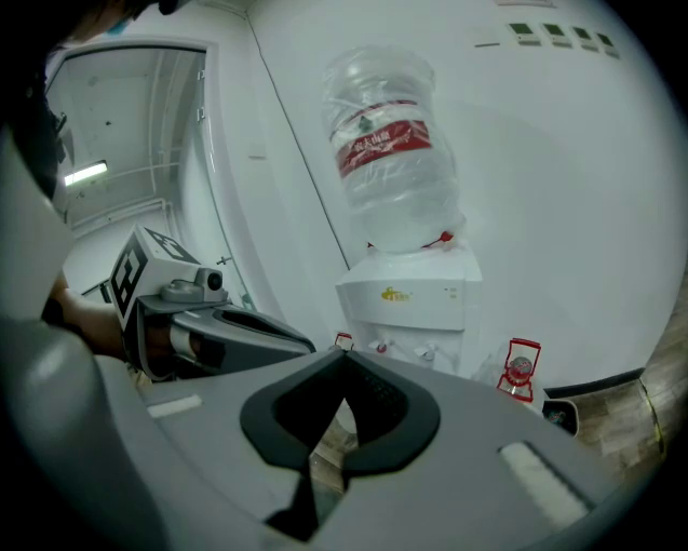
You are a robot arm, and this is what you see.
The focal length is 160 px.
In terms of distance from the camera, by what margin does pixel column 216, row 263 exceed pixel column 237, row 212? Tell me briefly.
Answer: by 662 mm
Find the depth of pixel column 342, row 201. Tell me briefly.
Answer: Depth: 560 mm.
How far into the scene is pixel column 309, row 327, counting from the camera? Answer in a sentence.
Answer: Pixel column 309, row 327 sits about 862 mm away.
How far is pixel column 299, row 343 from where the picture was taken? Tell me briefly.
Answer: 111 mm from the camera.
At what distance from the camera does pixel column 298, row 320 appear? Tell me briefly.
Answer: About 816 mm from the camera.
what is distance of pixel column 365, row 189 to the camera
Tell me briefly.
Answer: About 279 mm from the camera.
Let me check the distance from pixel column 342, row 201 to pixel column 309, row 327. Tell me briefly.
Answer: 660 mm or so.
